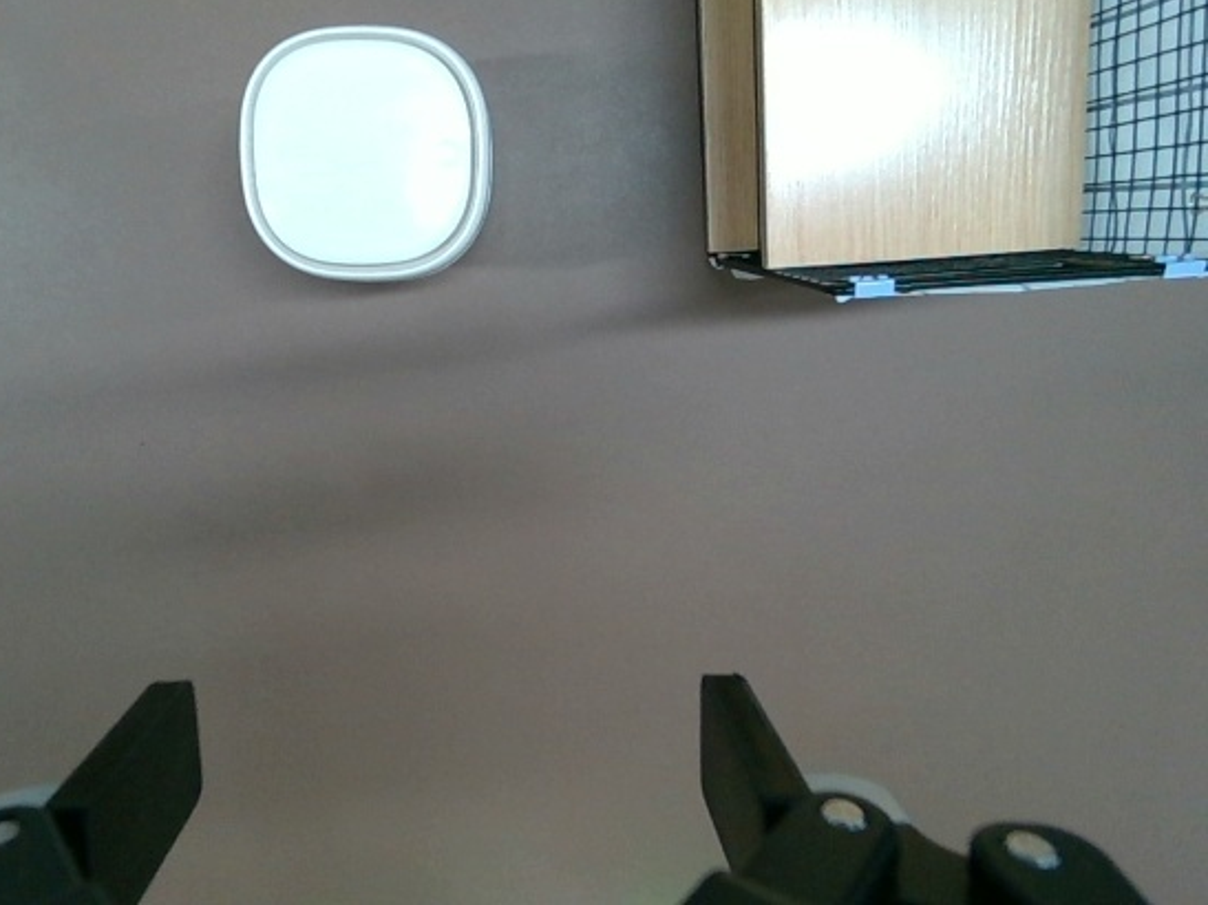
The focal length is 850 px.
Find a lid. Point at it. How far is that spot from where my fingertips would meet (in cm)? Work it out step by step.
Where the fingertips would meet: pixel (457, 669), depth ≈ 15.5 cm
Lid: pixel (365, 133), depth ≈ 44.4 cm
Forward = object depth - fingertip depth = 44.4 - 15.5 = 28.9 cm
Right of the fingertips ≈ -6.6 cm
Down from the fingertips ≈ -18.1 cm
Straight-line distance = sqrt(forward^2 + right^2 + down^2) = sqrt(28.9^2 + (-6.6)^2 + (-18.1)^2) = 34.7 cm
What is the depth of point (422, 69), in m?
0.44
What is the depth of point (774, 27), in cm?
40.3
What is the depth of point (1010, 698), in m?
0.63
